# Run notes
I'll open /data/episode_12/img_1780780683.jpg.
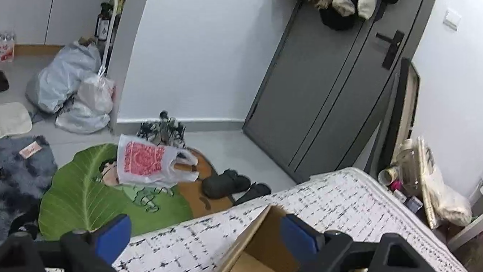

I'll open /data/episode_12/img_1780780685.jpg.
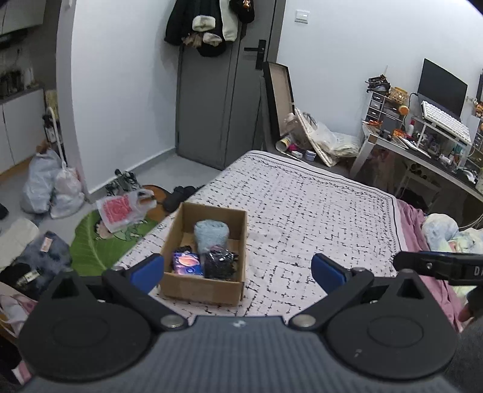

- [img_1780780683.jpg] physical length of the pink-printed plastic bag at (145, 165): 14.3 in
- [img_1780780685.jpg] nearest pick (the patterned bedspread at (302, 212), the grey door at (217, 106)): the patterned bedspread
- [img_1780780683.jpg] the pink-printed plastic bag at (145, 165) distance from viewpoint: 43.0 in
